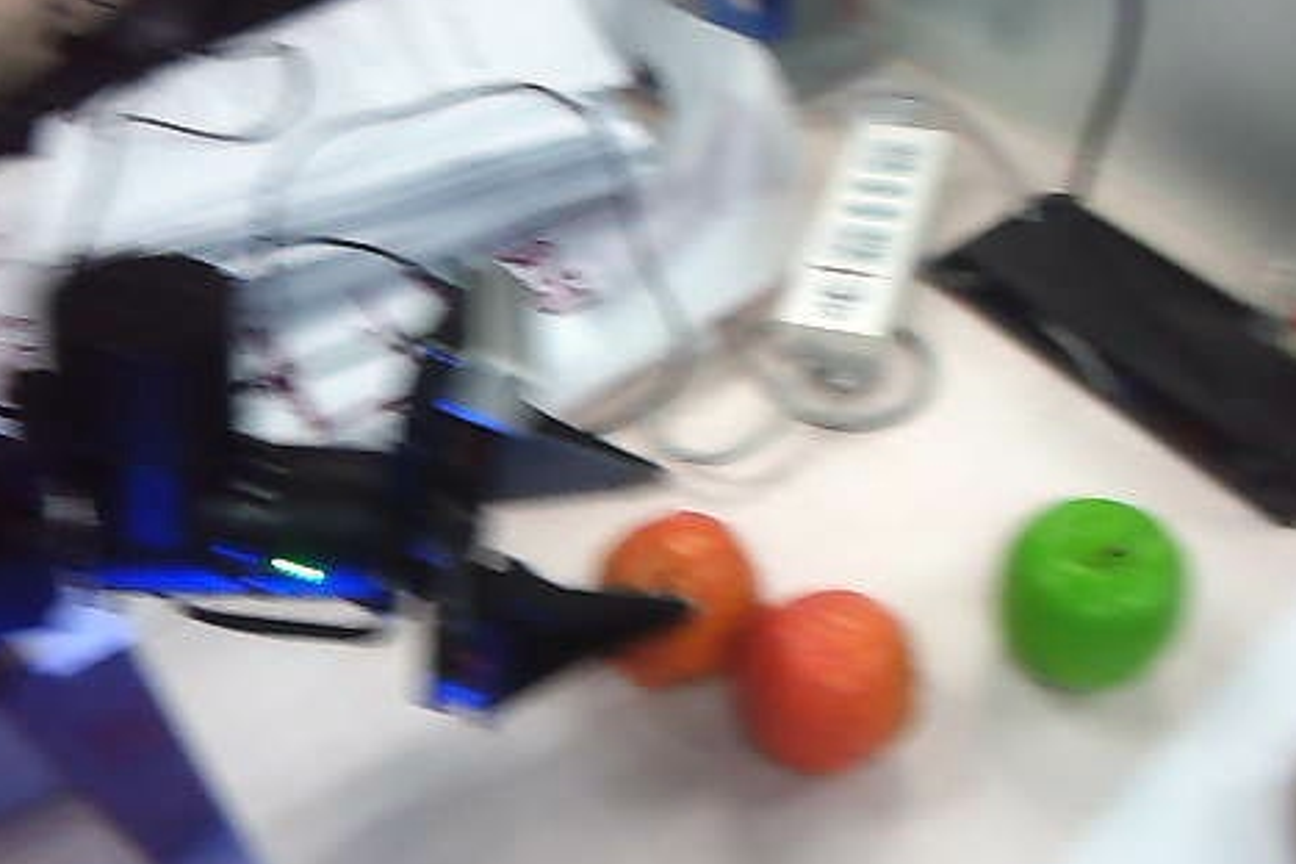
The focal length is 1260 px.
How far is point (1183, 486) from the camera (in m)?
0.621
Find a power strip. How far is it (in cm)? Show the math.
Location: (837, 311)
Opposite edges: (812, 225), (917, 262)
Apparent span = √((917 − 812)² + (262 − 225)²) = 111 px
True span ≈ 6.3 cm
Distance = focal length × true span ÷ apparent span = 1260 × 6.3 ÷ 111 = 71.5 cm
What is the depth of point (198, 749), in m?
0.560
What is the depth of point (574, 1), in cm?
77.9
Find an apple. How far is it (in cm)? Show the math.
Location: (1098, 569)
Opposite edges: (1095, 499), (1095, 688)
Apparent span = 688 − 499 = 189 px
True span ≈ 7.9 cm
Distance = focal length × true span ÷ apparent span = 1260 × 7.9 ÷ 189 = 52.7 cm
